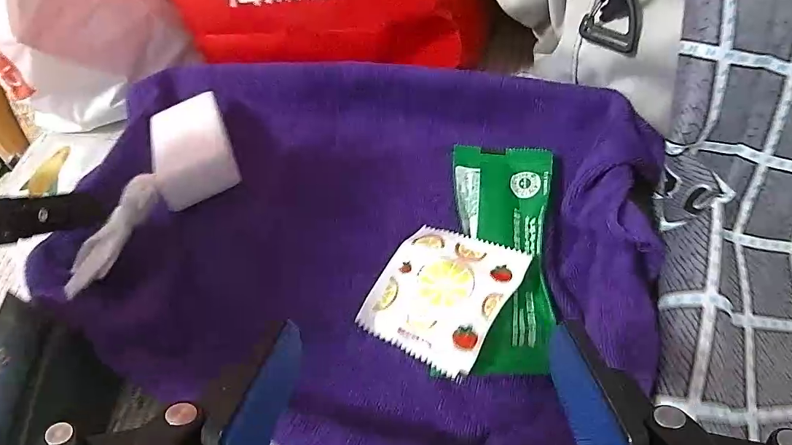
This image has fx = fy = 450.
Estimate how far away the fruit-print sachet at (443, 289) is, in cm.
21.3
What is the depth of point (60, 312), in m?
0.171
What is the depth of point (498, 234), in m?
0.217
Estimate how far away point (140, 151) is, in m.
0.278
